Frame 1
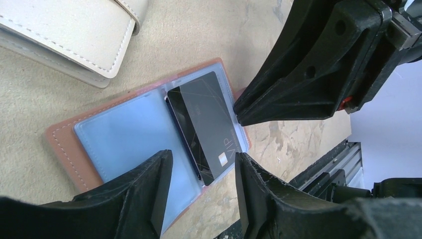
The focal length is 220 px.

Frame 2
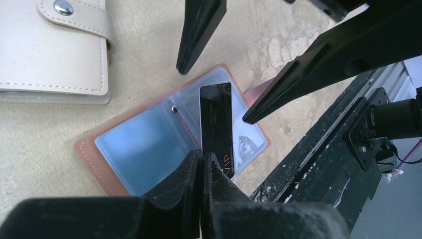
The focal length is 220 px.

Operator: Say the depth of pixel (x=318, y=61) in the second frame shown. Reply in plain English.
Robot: The depth is 101mm.
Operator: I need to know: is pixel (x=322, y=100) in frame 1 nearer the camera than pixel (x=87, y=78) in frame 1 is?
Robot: No.
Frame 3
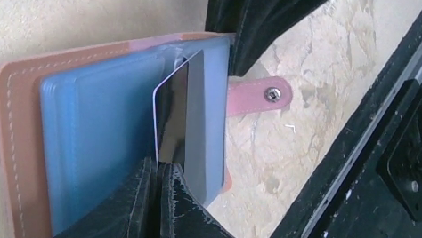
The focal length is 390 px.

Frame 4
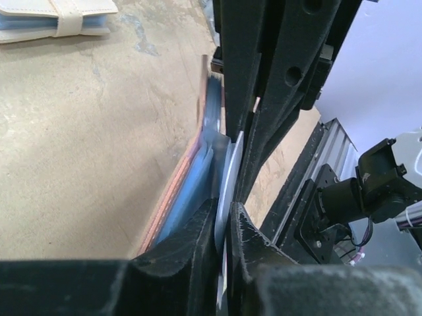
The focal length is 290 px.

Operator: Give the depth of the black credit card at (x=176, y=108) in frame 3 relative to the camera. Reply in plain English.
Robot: Close to 156mm.
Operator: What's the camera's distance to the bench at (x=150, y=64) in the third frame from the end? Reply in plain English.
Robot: It's 189mm away.
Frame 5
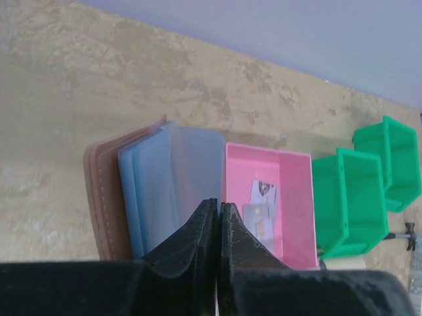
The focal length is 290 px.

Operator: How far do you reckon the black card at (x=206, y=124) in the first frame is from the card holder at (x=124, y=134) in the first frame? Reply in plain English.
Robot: About 68mm apart.
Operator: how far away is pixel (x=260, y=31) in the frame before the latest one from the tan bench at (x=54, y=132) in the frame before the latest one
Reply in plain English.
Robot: The distance is about 179mm.
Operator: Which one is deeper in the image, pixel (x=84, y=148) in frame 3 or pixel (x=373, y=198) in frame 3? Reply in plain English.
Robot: I'd go with pixel (x=373, y=198) in frame 3.
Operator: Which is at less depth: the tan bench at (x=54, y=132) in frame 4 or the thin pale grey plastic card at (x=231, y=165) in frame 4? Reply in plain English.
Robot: It looks like the thin pale grey plastic card is nearer.
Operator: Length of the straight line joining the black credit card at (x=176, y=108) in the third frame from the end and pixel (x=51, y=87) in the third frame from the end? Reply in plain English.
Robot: roughly 57mm
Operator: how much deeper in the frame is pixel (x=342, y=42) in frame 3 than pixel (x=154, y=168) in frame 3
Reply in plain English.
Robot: Pixel (x=342, y=42) in frame 3 sits 224mm further back.
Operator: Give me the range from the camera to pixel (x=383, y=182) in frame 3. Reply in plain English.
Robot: The camera is 353mm from pixel (x=383, y=182) in frame 3.
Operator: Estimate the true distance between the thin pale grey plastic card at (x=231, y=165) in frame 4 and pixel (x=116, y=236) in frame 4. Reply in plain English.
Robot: It comes to 134mm.
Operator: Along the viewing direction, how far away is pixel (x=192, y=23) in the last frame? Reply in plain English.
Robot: Around 419mm.
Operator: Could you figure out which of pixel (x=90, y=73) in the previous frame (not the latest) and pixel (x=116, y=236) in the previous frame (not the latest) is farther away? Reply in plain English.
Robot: Pixel (x=90, y=73) in the previous frame (not the latest) is deeper.
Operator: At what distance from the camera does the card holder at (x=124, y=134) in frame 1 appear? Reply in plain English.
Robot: About 137mm.
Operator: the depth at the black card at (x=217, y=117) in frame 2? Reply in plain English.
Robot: 155mm from the camera.
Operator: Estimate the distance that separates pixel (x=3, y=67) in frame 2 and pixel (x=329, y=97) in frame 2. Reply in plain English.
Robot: About 373mm, straight-line.
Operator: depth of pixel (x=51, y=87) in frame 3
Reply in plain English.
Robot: Depth: 110mm.
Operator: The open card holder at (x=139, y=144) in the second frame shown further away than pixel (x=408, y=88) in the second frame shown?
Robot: No.
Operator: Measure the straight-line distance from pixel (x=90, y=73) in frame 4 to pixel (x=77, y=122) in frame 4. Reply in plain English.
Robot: It comes to 56mm.
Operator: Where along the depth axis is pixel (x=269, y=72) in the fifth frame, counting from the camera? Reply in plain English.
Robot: Close to 513mm.
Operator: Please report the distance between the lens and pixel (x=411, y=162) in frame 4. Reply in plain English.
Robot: It's about 310mm away.
